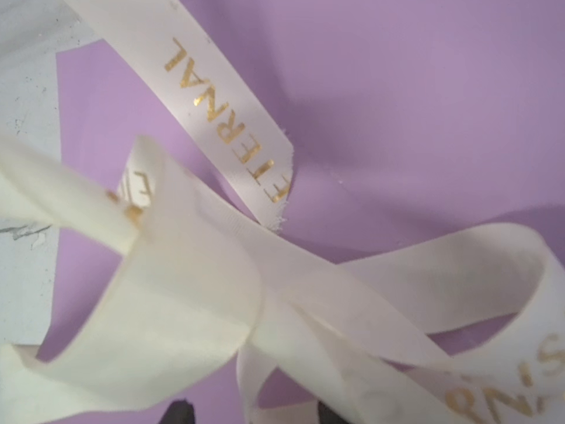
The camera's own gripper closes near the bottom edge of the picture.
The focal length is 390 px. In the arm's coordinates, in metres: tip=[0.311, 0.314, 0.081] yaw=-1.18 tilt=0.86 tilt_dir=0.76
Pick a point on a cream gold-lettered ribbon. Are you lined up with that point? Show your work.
Cream gold-lettered ribbon: pixel (252, 166)
Where the gripper would land, going straight down: (310, 386)
Offset right in the image ≈ -0.004 m
Offset up in the image ≈ 0.067 m
Image right, in the arm's axes = (cos(yaw), sin(yaw)) = (cos(-1.18), sin(-1.18)) = (0.381, -0.925)
Image up, in the arm's axes = (-sin(yaw), cos(yaw)) = (0.925, 0.381)
Move = offset right × image right + offset up × image up = -0.004 × (0.381, -0.925) + 0.067 × (0.925, 0.381) = (0.060, 0.029) m
New position = tip + move = (0.311, 0.314) + (0.060, 0.029) = (0.371, 0.343) m
Distance to move = √(0.060² + 0.029²) = 0.067 m
Lined up (within 0.02 m)? 0.067 ≥ 0.02, so no
